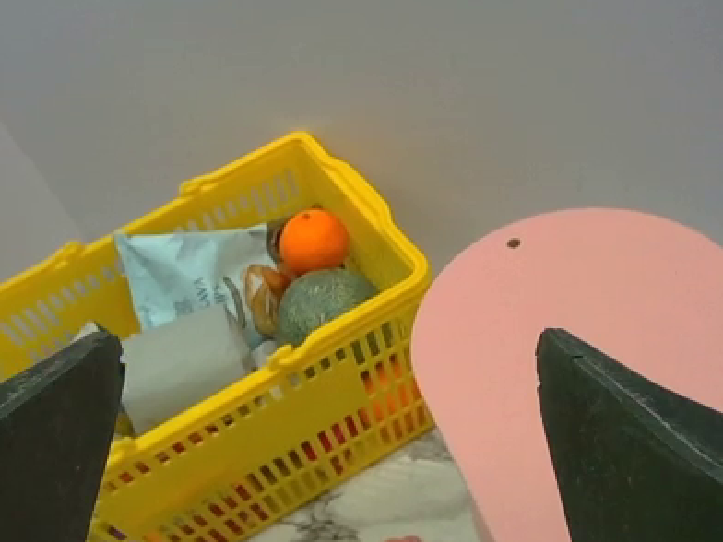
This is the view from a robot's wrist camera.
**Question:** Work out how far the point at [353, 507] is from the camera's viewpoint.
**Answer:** 75.4 cm

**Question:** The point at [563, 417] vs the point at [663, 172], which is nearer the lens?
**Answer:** The point at [563, 417]

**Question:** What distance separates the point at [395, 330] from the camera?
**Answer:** 64.5 cm

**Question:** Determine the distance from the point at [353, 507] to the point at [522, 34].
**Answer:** 49.5 cm

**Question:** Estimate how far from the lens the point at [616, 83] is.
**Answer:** 64.8 cm

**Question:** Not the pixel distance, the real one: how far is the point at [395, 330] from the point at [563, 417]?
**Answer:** 51.6 cm

